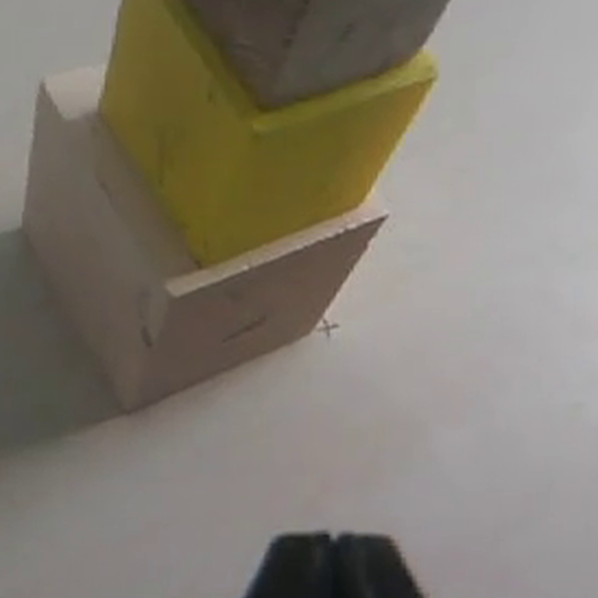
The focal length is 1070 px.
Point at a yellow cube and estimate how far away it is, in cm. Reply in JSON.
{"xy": [245, 175], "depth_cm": 26.7}
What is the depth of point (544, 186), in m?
0.47
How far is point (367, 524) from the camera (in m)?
0.37
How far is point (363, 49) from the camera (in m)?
0.26
